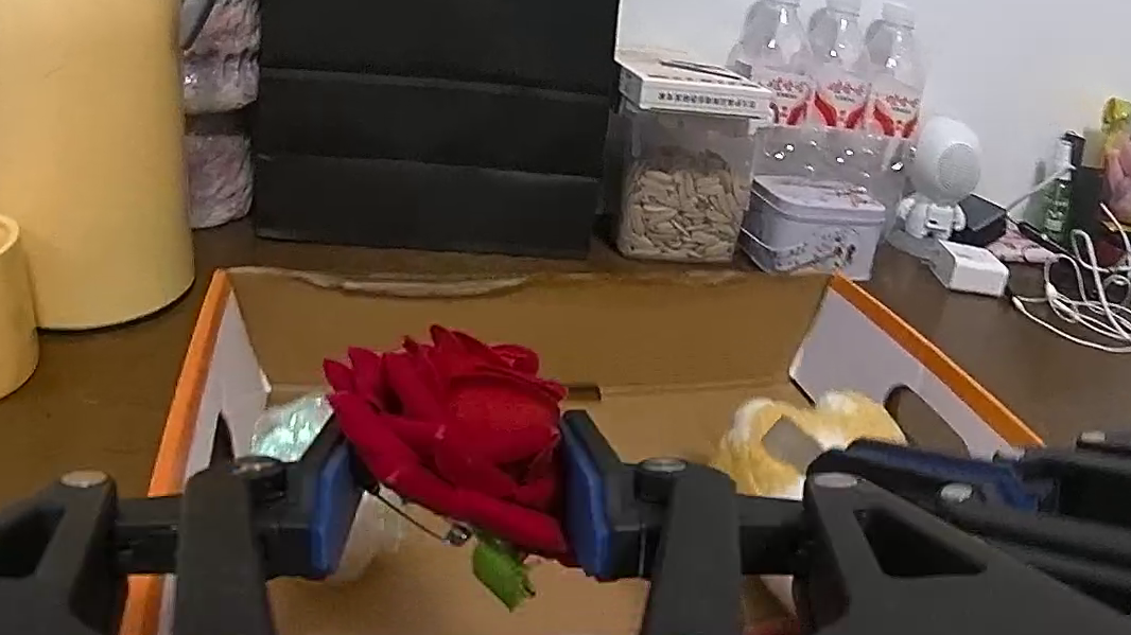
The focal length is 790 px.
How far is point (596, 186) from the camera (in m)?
0.574
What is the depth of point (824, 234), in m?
0.576
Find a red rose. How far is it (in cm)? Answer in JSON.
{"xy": [459, 423], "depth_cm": 12.7}
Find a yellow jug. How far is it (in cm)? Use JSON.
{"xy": [77, 105], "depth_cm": 39.0}
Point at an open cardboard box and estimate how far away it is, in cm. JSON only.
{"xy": [523, 296], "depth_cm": 38.5}
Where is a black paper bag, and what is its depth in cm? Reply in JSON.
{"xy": [444, 31], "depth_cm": 54.2}
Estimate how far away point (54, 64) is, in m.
0.377
